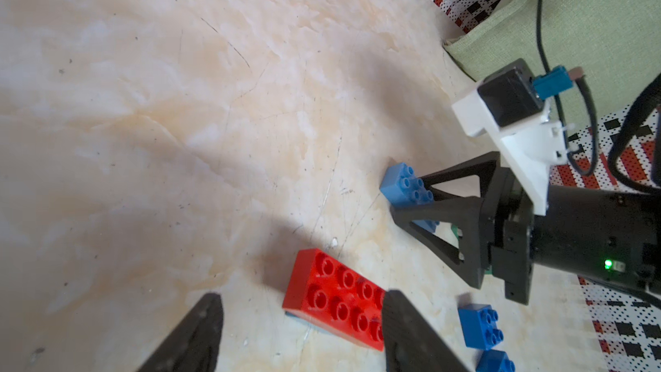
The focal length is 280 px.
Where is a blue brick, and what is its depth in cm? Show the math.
Position in the image: (478, 317)
Endpoints: (462, 330), (495, 323)
Size in the image = √((495 − 462)² + (330 − 323)²) = 34 px
Actual size ≈ 3.1 cm
Distance from the camera = focal length × actual size ÷ size in the image = 280 × 3.1 ÷ 34 = 25.5 cm
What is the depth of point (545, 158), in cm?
18.0
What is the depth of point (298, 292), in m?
0.153
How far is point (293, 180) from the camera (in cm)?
21.0
